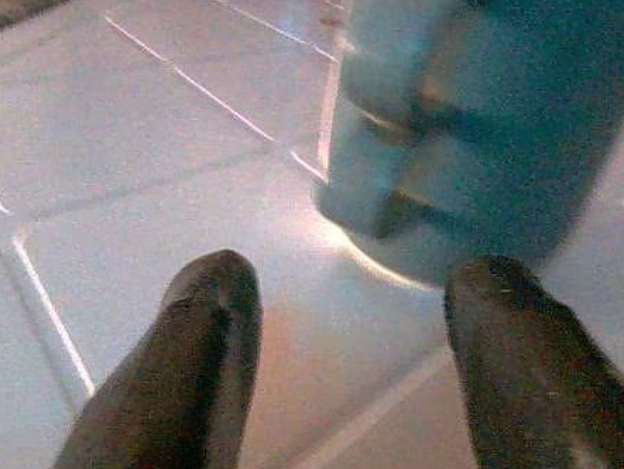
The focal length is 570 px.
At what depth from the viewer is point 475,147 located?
0.414 ft

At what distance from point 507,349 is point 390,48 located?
6.2 centimetres

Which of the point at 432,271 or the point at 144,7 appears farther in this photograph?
the point at 144,7

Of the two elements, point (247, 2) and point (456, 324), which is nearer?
point (456, 324)

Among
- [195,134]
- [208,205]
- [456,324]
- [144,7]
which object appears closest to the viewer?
[456,324]

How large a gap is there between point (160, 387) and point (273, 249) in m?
0.106

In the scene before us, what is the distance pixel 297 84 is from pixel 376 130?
0.192 metres

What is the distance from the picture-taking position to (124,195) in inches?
7.33

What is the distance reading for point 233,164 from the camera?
8.50 inches

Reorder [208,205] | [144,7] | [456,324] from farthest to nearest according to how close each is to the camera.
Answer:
1. [144,7]
2. [208,205]
3. [456,324]

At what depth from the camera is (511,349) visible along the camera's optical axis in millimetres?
72

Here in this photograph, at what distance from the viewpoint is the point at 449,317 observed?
0.318 ft

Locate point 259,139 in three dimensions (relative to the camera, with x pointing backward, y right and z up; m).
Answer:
(-0.238, -0.022, 0.039)

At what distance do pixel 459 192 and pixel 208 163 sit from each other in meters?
0.109

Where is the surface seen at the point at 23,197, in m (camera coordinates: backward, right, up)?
(-0.178, -0.090, 0.012)

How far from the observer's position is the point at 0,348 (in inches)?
4.78

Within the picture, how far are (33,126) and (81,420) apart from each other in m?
0.192

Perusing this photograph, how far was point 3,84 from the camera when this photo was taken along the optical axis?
26.0cm

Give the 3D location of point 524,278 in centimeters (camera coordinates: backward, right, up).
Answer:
(-8.6, 3.2, -0.7)

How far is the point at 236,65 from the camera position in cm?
32.4

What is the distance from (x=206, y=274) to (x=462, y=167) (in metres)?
0.068

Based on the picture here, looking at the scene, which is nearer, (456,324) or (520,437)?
(520,437)

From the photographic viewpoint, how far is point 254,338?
0.090 metres
